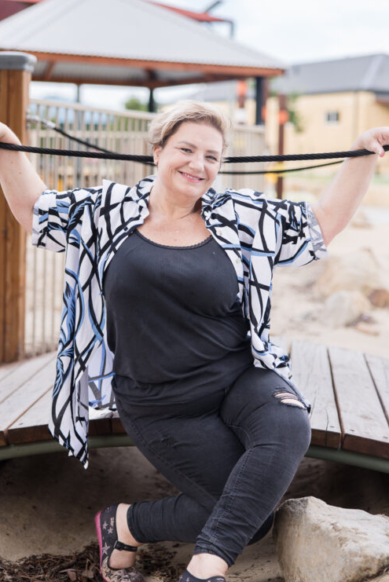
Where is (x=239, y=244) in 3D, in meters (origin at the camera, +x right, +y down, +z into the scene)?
(0.14, -0.15, 2.34)

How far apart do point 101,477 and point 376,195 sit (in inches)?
678

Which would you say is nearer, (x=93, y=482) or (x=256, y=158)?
(x=256, y=158)

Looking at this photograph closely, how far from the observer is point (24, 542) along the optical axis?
2.95 meters

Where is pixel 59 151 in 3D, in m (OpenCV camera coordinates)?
(-0.50, -0.52, 2.75)

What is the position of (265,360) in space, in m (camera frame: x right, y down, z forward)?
(0.22, 0.21, 2.35)

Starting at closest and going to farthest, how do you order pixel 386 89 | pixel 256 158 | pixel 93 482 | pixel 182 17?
pixel 256 158, pixel 93 482, pixel 182 17, pixel 386 89

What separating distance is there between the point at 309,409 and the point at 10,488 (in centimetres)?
155

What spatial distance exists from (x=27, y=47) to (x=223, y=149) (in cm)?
646

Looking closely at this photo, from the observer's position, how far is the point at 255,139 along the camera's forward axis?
9695 millimetres

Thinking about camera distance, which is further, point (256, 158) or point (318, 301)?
point (318, 301)

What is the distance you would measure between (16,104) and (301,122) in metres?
38.4

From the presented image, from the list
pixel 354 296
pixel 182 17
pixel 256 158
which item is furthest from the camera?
pixel 182 17

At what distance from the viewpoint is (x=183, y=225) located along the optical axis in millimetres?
2375

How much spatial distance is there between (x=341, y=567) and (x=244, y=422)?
49cm

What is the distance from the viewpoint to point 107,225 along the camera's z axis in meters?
2.40

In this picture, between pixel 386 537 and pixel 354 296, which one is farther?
pixel 354 296

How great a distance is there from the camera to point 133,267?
2267 mm

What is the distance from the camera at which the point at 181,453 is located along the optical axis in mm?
2335

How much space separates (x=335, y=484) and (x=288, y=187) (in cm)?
1805

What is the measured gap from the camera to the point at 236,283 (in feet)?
7.57

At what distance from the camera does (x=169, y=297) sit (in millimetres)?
2255

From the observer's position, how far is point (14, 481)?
342 cm
